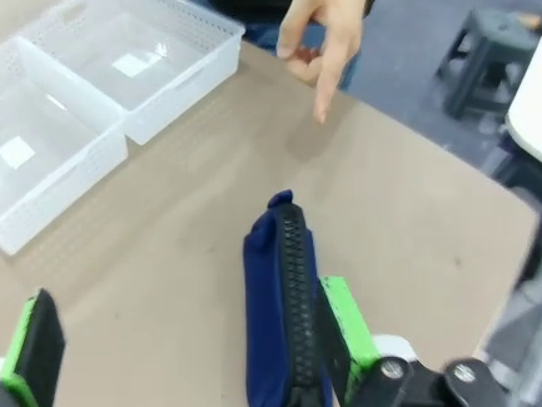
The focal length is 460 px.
Which has the larger depth value, point (331, 185) or point (153, 398)? point (331, 185)
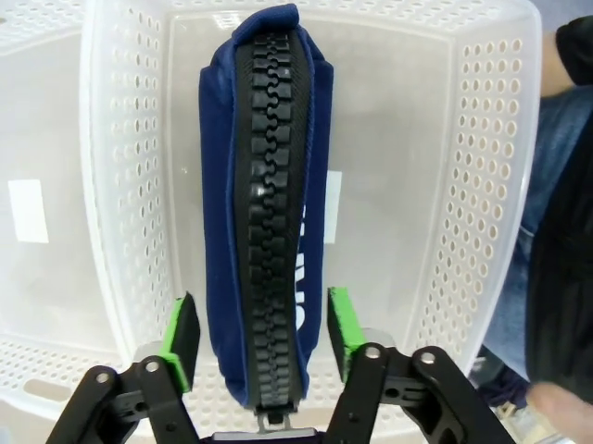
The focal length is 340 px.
Which has the larger depth value, point (338, 319) or point (447, 116)? point (447, 116)
